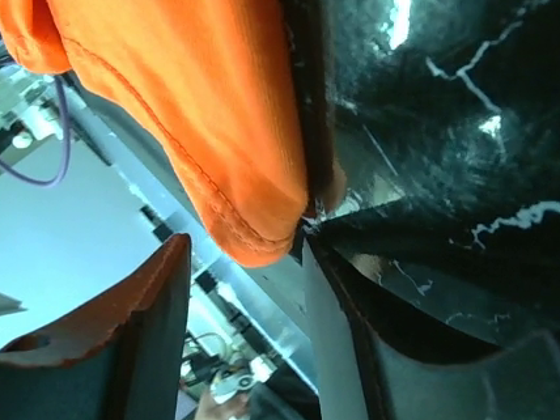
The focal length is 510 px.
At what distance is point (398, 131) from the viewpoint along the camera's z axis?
7.5cm

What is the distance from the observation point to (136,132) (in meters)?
0.280

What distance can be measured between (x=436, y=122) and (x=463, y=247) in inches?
1.05

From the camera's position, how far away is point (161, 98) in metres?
0.141

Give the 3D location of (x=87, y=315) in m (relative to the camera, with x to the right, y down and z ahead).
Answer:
(-0.033, 0.018, 0.087)

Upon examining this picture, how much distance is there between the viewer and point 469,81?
2.20 inches

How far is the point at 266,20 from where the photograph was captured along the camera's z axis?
0.078 m

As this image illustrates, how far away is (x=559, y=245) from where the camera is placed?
0.064 m

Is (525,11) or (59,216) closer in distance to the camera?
(525,11)

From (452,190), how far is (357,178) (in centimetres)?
2.6

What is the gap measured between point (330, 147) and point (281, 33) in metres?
0.026

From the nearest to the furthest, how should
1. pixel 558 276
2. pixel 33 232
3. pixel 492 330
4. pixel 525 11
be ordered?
pixel 525 11
pixel 558 276
pixel 492 330
pixel 33 232

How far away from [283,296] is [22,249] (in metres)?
2.359

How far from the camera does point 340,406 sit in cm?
9.4

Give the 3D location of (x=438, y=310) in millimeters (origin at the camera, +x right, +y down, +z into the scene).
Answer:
(34, 21, 113)

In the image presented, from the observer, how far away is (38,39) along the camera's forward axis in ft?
0.569

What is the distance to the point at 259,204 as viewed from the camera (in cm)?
12.5

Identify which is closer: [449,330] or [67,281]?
[449,330]

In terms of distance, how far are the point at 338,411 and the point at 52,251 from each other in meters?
2.482

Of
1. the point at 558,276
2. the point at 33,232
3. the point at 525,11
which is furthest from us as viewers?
the point at 33,232

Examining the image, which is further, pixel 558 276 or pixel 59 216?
pixel 59 216

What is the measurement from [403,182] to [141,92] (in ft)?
0.313

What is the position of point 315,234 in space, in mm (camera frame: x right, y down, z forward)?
(10, 7, 148)
